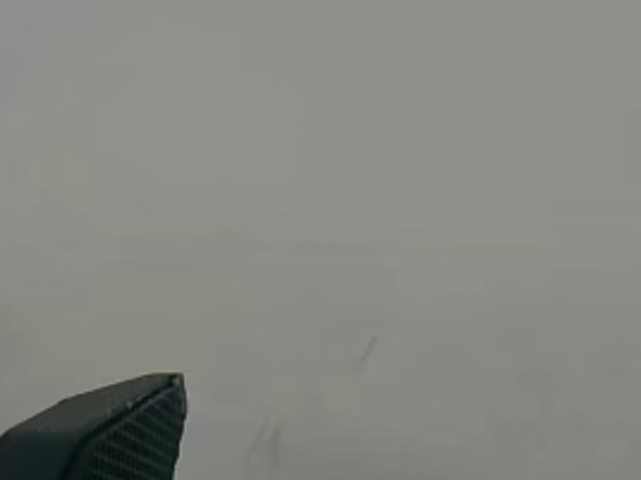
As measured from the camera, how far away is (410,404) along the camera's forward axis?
0.177 metres

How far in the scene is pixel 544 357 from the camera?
0.626 feet

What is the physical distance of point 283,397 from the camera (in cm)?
17.8

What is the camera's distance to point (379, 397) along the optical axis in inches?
7.06

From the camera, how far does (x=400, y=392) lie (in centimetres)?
18.0

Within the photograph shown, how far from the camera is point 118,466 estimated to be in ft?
0.275

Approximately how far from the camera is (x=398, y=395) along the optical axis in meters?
0.180
